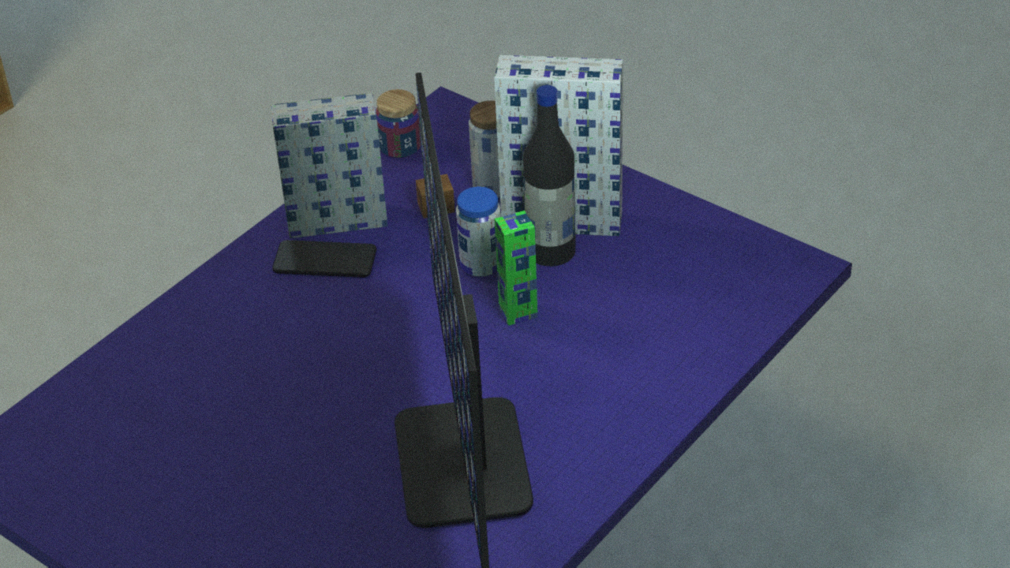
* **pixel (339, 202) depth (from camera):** 2.81 meters.
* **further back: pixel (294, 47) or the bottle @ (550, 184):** Pixel (294, 47).
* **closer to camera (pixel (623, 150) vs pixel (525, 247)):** Pixel (525, 247).
